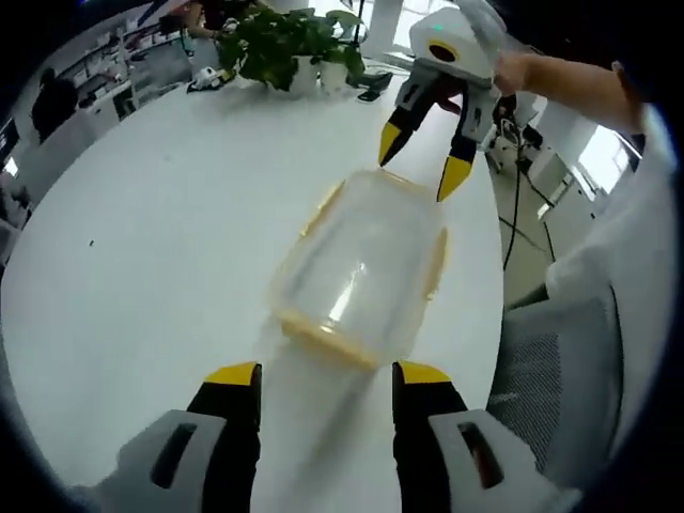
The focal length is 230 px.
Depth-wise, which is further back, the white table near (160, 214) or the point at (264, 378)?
The white table near (160, 214) is further.
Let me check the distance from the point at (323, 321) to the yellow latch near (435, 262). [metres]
Somewhere around 0.158 m.
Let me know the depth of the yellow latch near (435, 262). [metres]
That's 0.266 m.
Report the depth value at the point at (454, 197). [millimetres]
It's roughly 348 mm from the lens.
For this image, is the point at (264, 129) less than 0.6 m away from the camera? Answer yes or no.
yes
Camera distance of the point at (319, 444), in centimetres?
That's 14.8 cm.
